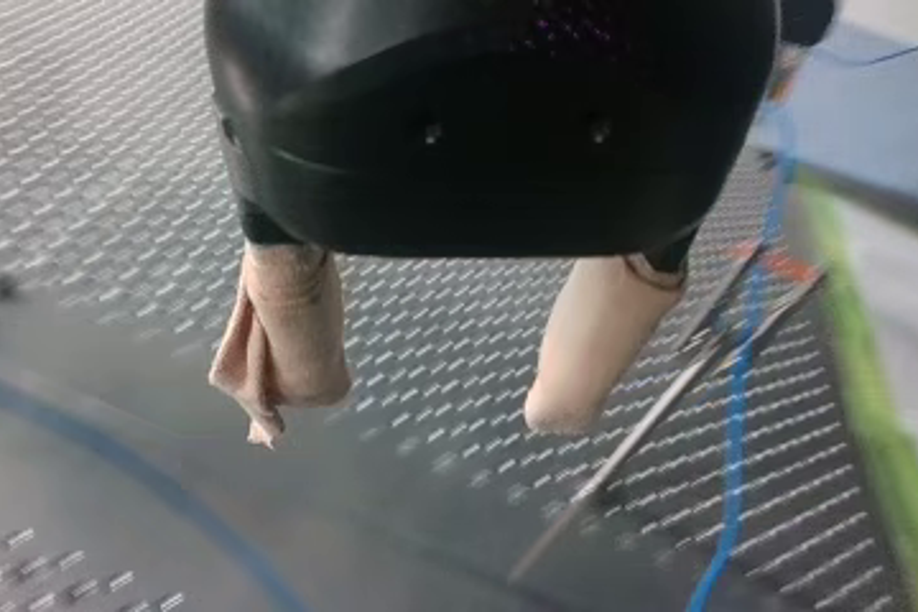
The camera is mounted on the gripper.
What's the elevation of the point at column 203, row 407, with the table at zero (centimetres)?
0.0
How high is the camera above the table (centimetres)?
28.3
